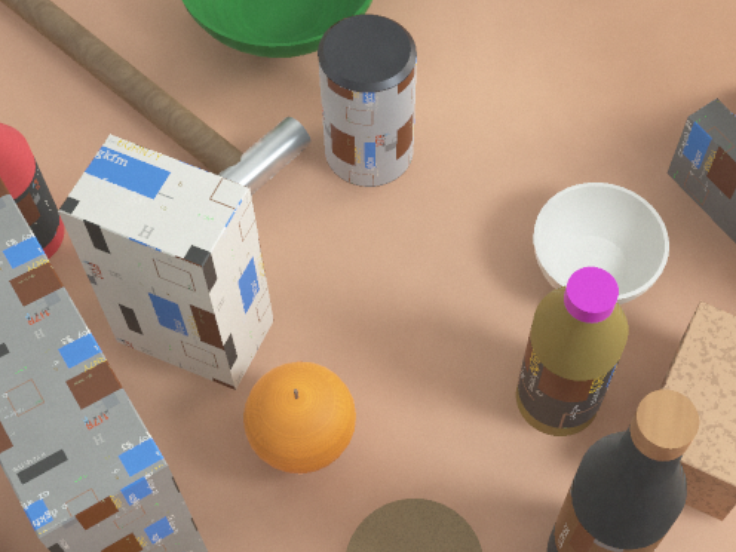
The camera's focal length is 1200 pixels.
the box at 727,401 depth: 743 mm
the can at 368,98 camera distance: 798 mm
camera range to the point at 671,493: 609 mm
range to the bowl at 601,238: 868 mm
camera-to-point at 518,380 distance: 799 mm
depth of the point at 629,202: 848 mm
